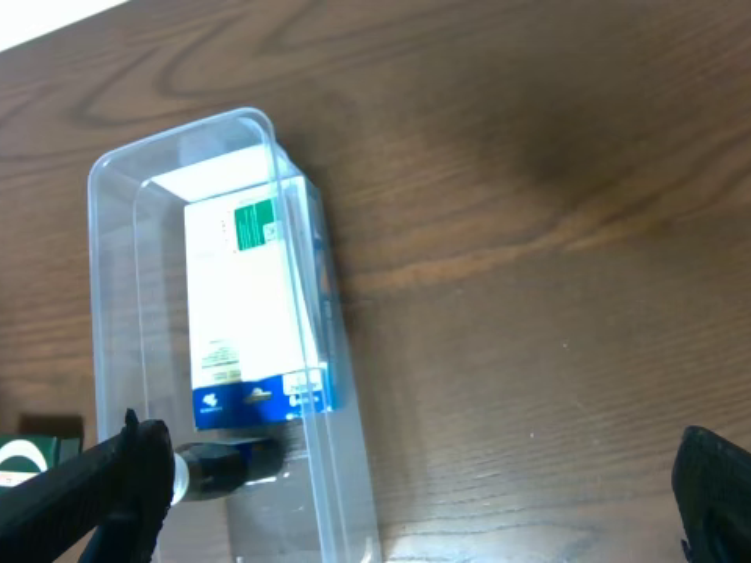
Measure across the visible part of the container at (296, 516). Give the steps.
True span ~ 15.1 cm
Edge pixels: (96, 367), (343, 329)
Span in the image = sqrt((343 - 96)**2 + (367 - 329)**2) = 250 px
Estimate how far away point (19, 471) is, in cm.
38.3
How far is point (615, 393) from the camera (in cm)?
32.6
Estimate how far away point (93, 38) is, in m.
0.485
